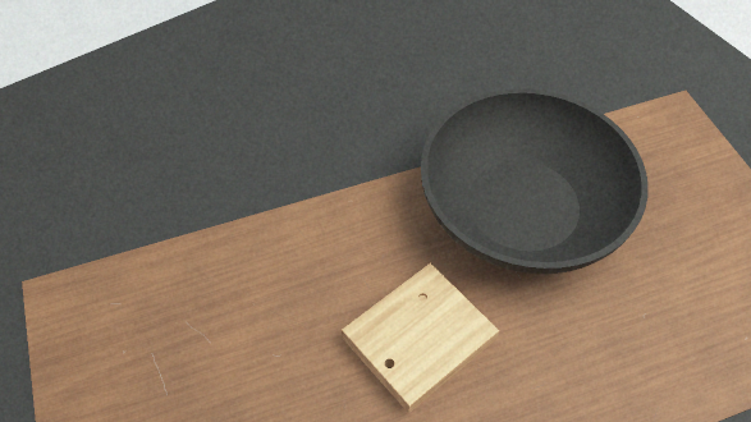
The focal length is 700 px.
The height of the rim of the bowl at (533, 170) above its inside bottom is 0.04 metres.
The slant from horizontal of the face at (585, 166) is 38°.
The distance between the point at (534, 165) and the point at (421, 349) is 0.20 metres.
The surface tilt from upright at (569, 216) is 90°.
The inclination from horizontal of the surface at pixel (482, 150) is 36°.
